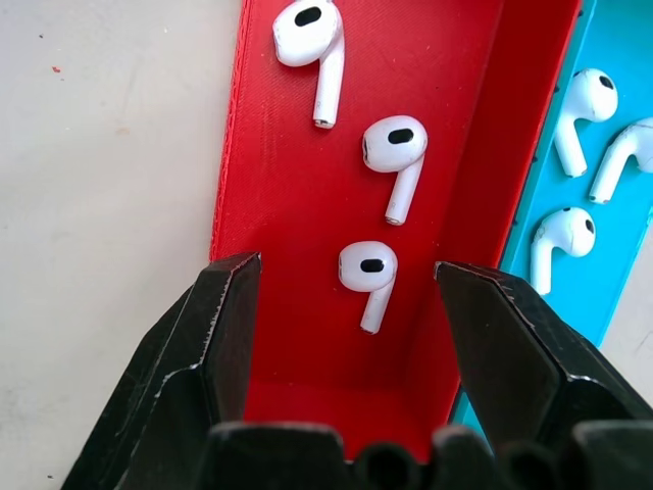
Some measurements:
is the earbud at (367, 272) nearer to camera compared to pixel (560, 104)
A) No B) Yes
A
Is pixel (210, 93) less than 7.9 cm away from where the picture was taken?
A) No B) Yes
A
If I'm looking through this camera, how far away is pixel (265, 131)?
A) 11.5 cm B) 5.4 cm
A
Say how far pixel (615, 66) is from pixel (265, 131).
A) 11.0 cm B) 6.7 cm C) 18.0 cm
A
